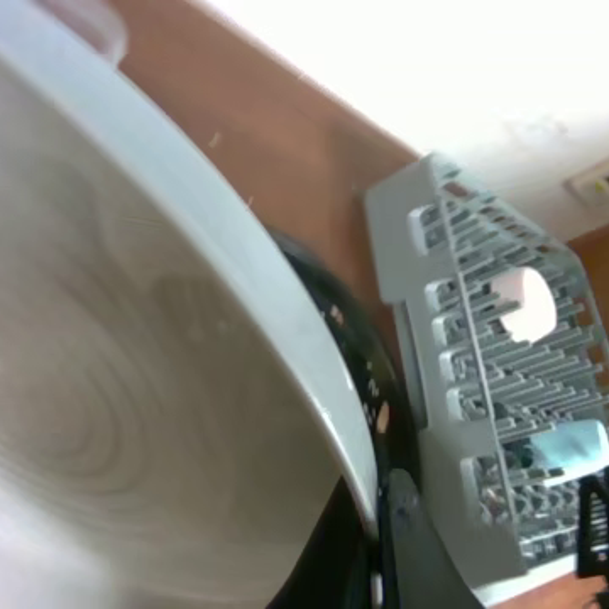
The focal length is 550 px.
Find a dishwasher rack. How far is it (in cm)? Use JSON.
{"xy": [430, 200], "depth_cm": 63.5}
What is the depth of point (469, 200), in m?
0.768
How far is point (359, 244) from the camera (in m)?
0.651
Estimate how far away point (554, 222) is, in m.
1.122
